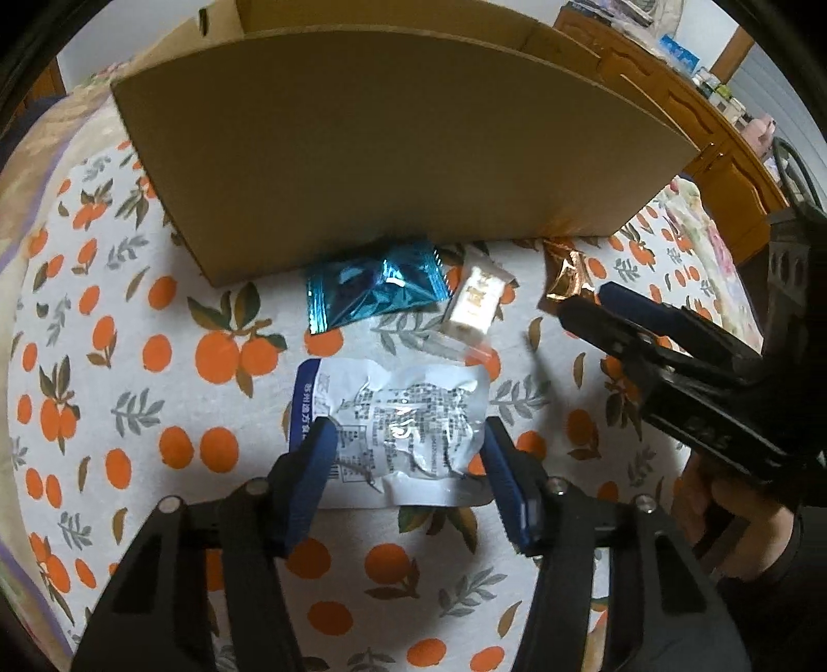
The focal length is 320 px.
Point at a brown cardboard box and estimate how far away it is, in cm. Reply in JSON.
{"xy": [294, 134], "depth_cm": 8.0}
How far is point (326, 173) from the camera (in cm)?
10.2
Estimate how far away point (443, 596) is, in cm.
11.7
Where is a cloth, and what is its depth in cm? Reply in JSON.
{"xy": [144, 386], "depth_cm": 11.9}
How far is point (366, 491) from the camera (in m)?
0.115
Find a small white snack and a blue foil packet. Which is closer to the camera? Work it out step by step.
Small white snack: pixel (412, 428), depth ≈ 11.4 cm
Blue foil packet: pixel (397, 278), depth ≈ 15.6 cm
Depths: 11.4 < 15.6
Closer: small white snack
